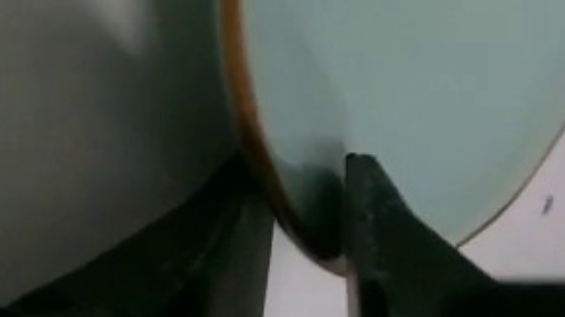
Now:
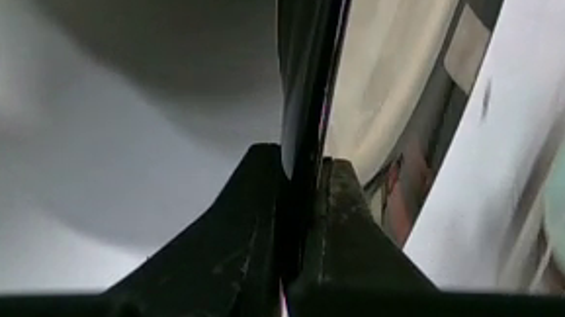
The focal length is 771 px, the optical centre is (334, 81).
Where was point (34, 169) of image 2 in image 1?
out of view
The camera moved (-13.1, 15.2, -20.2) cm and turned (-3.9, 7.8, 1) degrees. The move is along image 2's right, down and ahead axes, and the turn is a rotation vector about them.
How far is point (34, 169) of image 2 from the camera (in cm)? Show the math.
Match in image 1: out of view, so can't triangulate
Depth ≈ 15.5 cm
